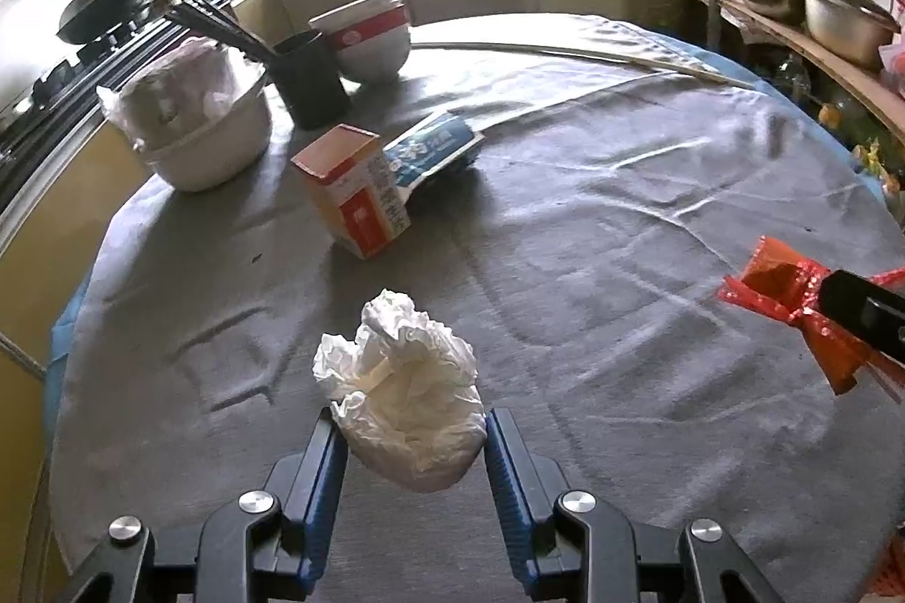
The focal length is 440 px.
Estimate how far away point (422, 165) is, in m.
0.313
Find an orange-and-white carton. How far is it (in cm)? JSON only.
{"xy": [355, 192], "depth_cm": 27.8}
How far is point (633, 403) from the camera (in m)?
0.207
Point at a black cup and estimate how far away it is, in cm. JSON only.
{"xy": [308, 81], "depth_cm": 43.6}
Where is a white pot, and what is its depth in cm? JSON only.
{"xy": [201, 137], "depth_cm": 38.7}
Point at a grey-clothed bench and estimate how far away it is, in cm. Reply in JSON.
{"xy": [627, 260], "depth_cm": 26.0}
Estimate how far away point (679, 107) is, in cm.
34.4
